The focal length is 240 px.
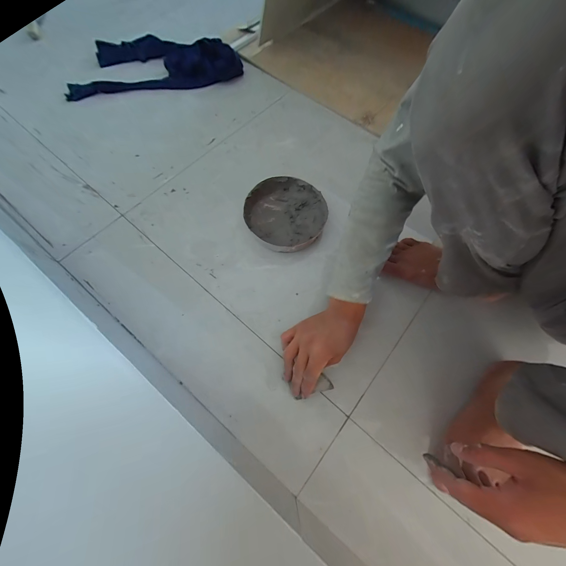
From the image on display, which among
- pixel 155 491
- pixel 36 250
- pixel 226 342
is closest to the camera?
pixel 155 491

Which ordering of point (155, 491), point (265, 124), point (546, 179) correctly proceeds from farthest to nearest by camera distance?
point (265, 124) > point (155, 491) > point (546, 179)

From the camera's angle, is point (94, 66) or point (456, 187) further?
point (94, 66)

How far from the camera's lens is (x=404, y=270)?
461mm

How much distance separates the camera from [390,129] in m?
0.312

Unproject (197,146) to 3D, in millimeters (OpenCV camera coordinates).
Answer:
(-220, -352, 615)

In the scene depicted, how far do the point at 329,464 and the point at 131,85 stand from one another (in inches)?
40.40

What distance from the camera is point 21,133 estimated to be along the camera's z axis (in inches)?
24.55

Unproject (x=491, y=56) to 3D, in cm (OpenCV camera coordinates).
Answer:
(10.6, -11.5, 12.1)

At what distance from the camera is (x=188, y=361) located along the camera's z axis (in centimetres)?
41.1

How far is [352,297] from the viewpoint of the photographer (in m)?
0.368

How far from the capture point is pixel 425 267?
0.436 metres

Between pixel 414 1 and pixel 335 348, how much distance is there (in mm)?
1214

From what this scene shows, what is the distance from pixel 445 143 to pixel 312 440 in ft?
1.328

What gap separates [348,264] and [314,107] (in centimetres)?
52.4

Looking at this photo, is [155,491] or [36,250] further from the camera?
[36,250]

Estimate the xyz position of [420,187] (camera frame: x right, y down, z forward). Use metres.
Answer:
(0.186, -0.128, 0.321)

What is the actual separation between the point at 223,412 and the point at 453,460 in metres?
0.318

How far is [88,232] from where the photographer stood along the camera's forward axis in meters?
0.503

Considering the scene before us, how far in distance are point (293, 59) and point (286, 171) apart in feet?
1.717

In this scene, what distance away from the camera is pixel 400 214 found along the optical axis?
34.9cm

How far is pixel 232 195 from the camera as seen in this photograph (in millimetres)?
557

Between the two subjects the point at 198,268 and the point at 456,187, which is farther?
the point at 198,268
